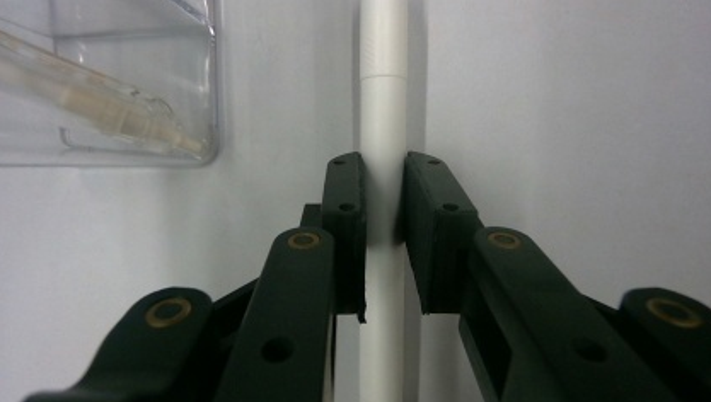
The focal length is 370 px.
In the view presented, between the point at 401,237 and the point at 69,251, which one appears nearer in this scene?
the point at 401,237

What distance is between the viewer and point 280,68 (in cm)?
11.6

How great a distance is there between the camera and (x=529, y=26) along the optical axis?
10.4cm

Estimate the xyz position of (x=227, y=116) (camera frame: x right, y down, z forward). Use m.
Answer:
(-0.041, -0.027, 0.120)

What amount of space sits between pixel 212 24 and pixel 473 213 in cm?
10.0

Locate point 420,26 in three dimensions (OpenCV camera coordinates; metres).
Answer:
(0.019, -0.051, 0.108)

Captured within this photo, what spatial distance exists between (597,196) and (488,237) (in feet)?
0.185

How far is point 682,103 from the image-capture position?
10.0 cm

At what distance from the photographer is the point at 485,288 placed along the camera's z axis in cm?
6.6

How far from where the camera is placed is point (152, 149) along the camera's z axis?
0.125 meters

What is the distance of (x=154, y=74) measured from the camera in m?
0.122

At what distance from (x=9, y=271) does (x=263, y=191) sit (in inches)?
4.18

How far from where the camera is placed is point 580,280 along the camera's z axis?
110mm

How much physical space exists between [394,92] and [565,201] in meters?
0.060

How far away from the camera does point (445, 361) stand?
0.119 m

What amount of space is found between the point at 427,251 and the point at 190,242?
3.44 inches

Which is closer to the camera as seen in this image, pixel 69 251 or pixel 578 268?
pixel 578 268

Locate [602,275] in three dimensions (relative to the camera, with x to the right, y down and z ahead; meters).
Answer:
(0.073, 0.022, 0.108)

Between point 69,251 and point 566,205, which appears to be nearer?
point 566,205

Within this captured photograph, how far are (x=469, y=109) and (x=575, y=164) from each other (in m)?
0.034

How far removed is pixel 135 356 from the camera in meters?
0.048
